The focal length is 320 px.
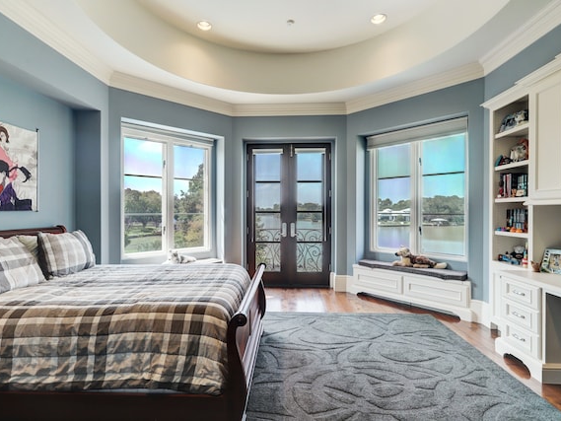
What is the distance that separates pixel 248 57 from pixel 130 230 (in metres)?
2.83

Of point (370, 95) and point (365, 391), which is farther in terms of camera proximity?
point (370, 95)

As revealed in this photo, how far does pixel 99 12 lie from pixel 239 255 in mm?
3495

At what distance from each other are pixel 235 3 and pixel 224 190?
2514 millimetres

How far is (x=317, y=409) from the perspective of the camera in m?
2.05

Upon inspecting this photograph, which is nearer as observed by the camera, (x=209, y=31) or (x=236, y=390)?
(x=236, y=390)

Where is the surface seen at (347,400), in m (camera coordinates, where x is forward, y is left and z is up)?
(2.15, -0.44, -1.26)

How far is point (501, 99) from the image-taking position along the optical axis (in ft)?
10.1

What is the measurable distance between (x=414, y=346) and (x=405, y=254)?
1627mm

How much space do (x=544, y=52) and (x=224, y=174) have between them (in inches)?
154

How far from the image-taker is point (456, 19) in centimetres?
321

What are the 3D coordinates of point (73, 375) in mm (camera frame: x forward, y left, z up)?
(1675, 1097, -872)

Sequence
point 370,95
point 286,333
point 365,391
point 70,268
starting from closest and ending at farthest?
point 365,391
point 70,268
point 286,333
point 370,95

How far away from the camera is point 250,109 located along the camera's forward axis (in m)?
5.05

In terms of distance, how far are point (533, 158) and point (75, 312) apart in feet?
11.4

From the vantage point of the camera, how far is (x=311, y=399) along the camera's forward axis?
2.15 meters

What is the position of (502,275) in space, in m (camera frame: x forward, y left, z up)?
(2.86, -1.92, -0.57)

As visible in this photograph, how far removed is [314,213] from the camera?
5.32 metres

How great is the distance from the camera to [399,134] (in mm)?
4619

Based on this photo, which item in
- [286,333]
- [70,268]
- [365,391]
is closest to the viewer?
[365,391]

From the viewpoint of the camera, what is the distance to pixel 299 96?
4580 millimetres

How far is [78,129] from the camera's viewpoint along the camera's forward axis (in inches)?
144
